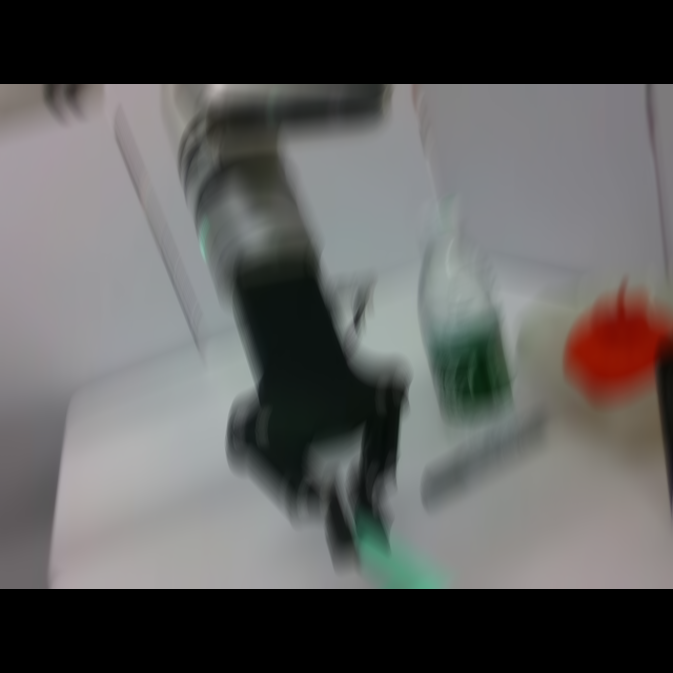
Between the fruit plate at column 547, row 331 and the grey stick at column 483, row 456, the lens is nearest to the grey stick.
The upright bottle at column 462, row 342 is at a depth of 469 mm.
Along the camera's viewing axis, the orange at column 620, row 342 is 477 mm out.
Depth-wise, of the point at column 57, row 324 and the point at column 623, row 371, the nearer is the point at column 623, row 371.
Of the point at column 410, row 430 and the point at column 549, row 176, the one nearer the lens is the point at column 410, row 430.
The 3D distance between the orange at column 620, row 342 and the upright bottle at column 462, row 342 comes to 119 mm.
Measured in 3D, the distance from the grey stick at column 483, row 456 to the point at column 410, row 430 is 94 mm.
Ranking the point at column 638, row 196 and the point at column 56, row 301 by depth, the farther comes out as the point at column 56, row 301.
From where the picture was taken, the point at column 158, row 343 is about 877 mm away.
